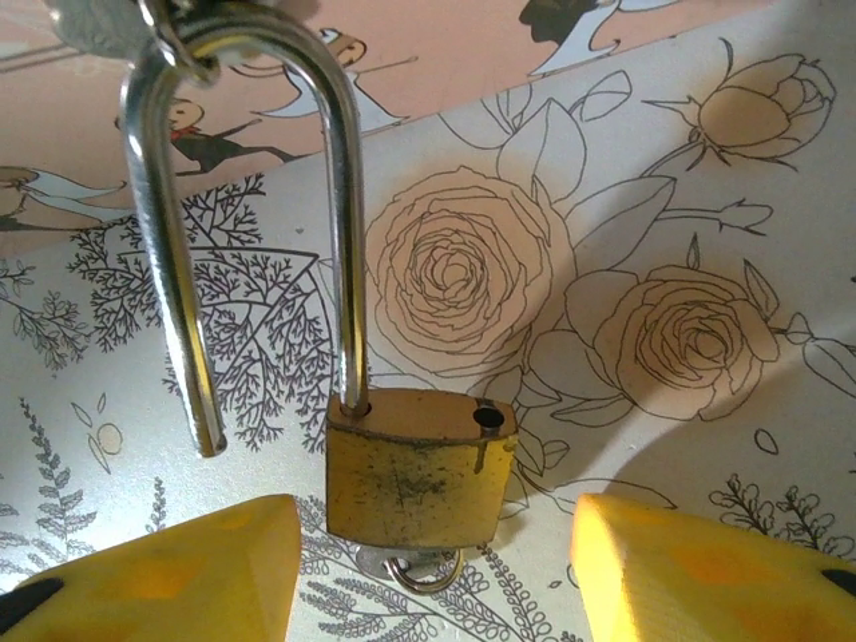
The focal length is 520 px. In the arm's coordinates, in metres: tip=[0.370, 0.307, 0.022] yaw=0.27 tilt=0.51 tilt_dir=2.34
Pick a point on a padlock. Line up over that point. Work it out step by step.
Padlock: at (417, 458)
Going straight down, the gripper lands at: (438, 519)
Gap right in the picture ~ 0.001 m
Gap up in the picture ~ 0.015 m
Picture right, in the arm's axes = (cos(yaw), sin(yaw)) = (cos(0.27), sin(0.27)) = (0.964, 0.267)
Picture up, in the arm's axes = (-sin(yaw), cos(yaw)) = (-0.267, 0.964)
Move = gap right * picture right + gap up * picture up = 0.001 * (0.964, 0.267) + 0.015 * (-0.267, 0.964) = (-0.003, 0.015) m
Goal = tip + move = (0.370, 0.307) + (-0.003, 0.015) = (0.367, 0.322) m
Distance to move = sqrt((-0.003)**2 + 0.015**2) = 0.015 m
Lined up to begin with (within 0.02 m)? 0.015 < 0.02, so yes
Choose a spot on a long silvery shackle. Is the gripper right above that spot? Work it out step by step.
Long silvery shackle: at (224, 27)
Going straight down, the gripper lands at: (438, 519)
Gap right in the picture ~ -0.009 m
Gap up in the picture ~ 0.065 m
Picture right, in the arm's axes = (cos(yaw), sin(yaw)) = (cos(0.27), sin(0.27)) = (0.964, 0.267)
Picture up, in the arm's axes = (-sin(yaw), cos(yaw)) = (-0.267, 0.964)
Move = gap right * picture right + gap up * picture up = -0.009 * (0.964, 0.267) + 0.065 * (-0.267, 0.964) = (-0.026, 0.060) m
Goal = tip + move = (0.370, 0.307) + (-0.026, 0.060) = (0.344, 0.367) m
Distance to move = sqrt((-0.026)**2 + 0.060**2) = 0.065 m
Lined up (within 0.02 m)? 0.065 >= 0.02, so no
